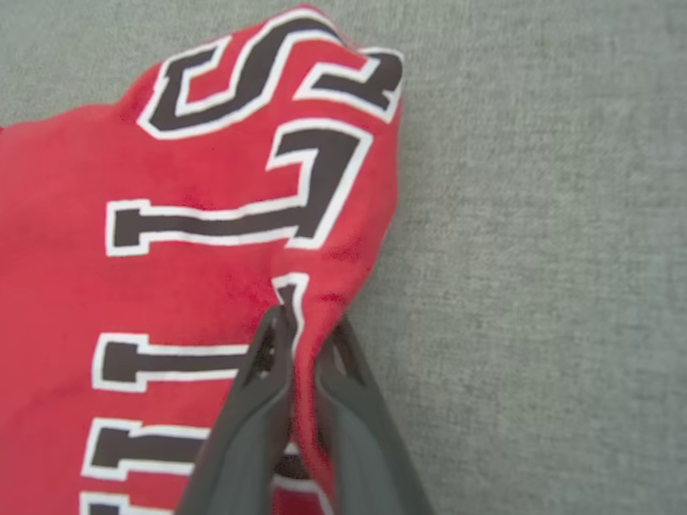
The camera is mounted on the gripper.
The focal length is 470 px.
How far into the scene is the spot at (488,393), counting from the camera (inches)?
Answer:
4.1 in
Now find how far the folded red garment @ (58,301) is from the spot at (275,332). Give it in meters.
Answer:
0.062 m
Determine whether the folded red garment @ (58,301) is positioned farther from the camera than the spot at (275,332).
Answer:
yes
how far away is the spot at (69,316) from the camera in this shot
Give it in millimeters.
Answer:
107 mm
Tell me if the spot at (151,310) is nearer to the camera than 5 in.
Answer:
yes
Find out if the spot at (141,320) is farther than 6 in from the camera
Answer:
no
